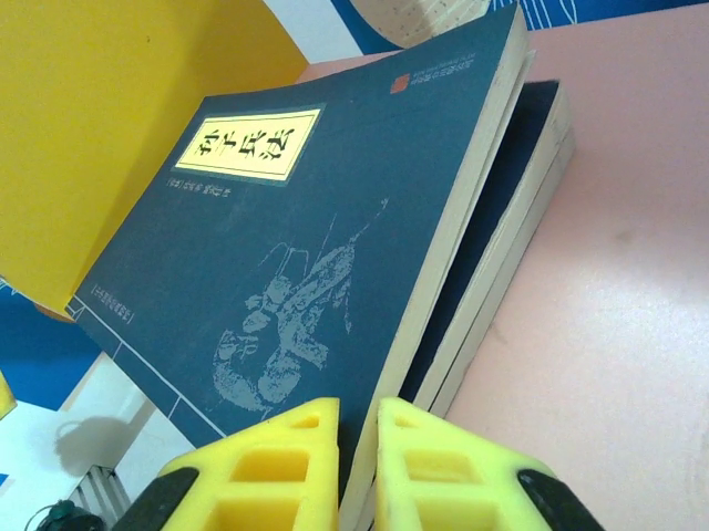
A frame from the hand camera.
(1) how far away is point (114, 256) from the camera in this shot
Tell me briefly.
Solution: From the viewpoint of this photo, point (114, 256) is 20.5 cm away.
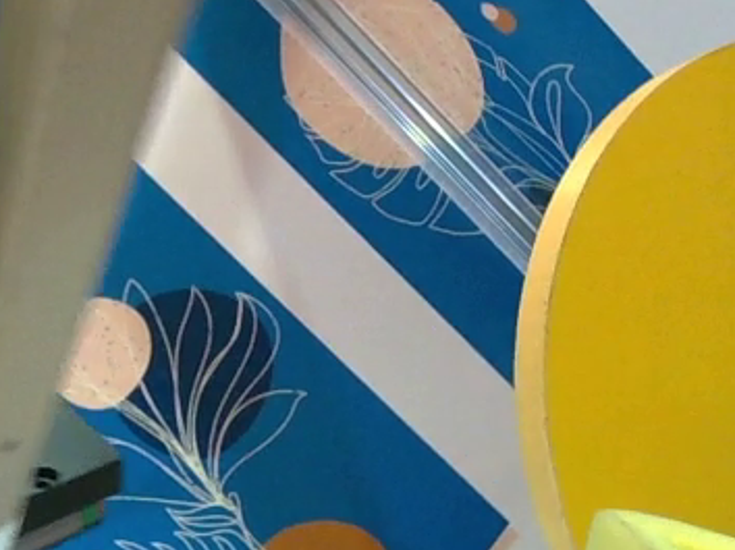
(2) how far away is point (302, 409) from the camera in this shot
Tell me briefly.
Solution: From the viewpoint of this photo, point (302, 409) is 80.6 cm away.
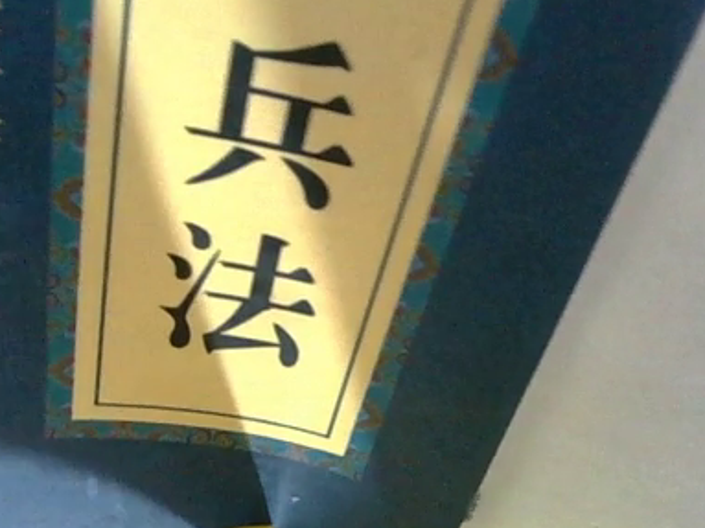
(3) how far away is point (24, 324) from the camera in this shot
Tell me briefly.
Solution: From the viewpoint of this photo, point (24, 324) is 7.1 cm away.
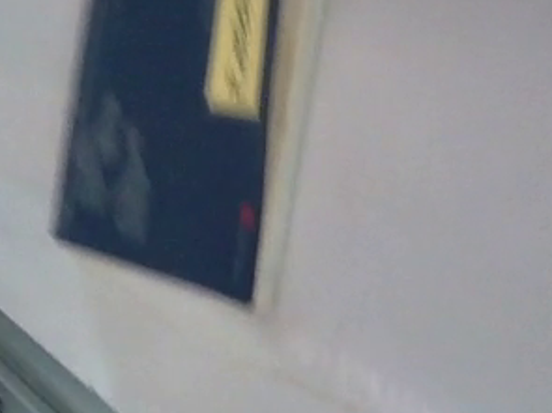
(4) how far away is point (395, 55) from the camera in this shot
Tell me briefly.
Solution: From the viewpoint of this photo, point (395, 55) is 27.1 cm away.
